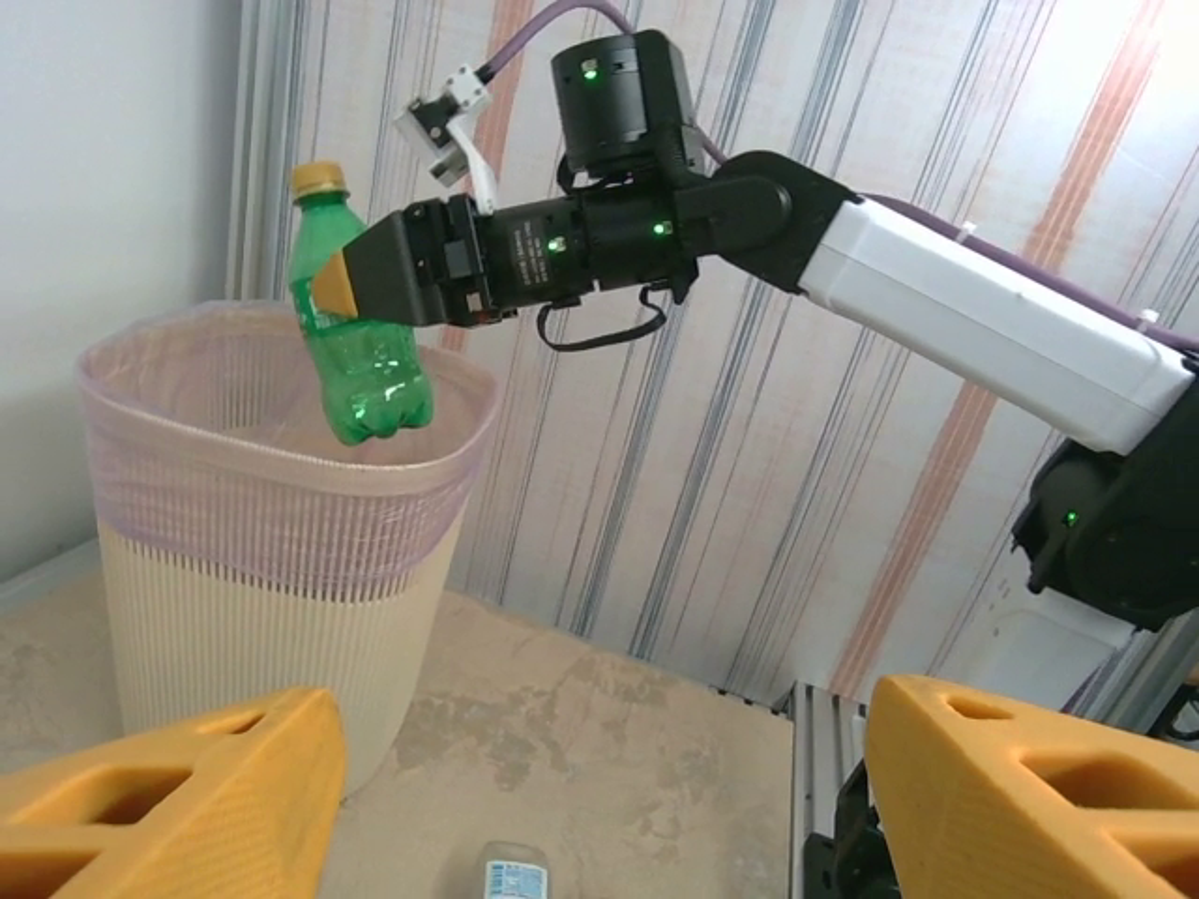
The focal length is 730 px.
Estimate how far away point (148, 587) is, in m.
0.445
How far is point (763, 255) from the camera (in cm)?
37.3
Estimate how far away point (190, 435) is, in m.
0.390
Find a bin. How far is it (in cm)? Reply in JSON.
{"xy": [281, 544], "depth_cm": 42.4}
